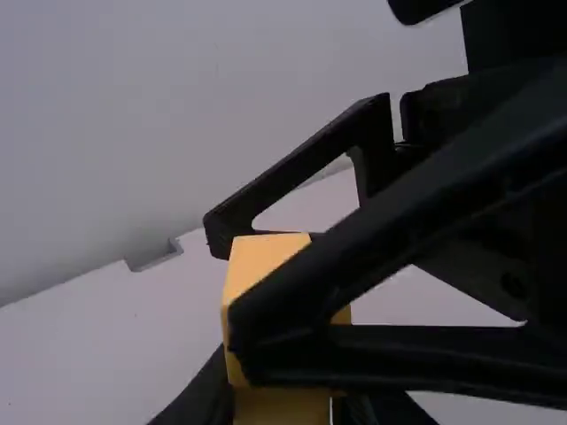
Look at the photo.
<question>Camera distance of the yellow block near (252, 260)?
A) 7.6 centimeters
B) 5.4 centimeters</question>
<answer>A</answer>
<question>Distance from the surface at (548, 179) to the pale wall near (134, 116)?
A) 24.3 centimeters
B) 63.8 centimeters
C) 39.3 centimeters</question>
<answer>C</answer>
<question>What's the distance to the surface at (548, 179) from the camera position?
A) 0.8 centimeters
B) 2.7 centimeters
C) 5.1 centimeters
D) 1.5 centimeters</question>
<answer>C</answer>
